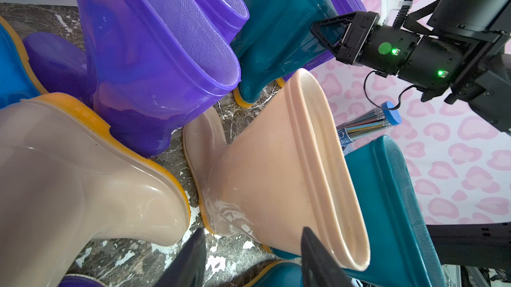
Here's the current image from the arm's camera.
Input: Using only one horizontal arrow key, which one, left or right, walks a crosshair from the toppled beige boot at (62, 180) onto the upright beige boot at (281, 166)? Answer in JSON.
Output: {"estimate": "right"}
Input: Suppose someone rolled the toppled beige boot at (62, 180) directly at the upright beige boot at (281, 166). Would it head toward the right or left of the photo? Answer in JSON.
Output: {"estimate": "right"}
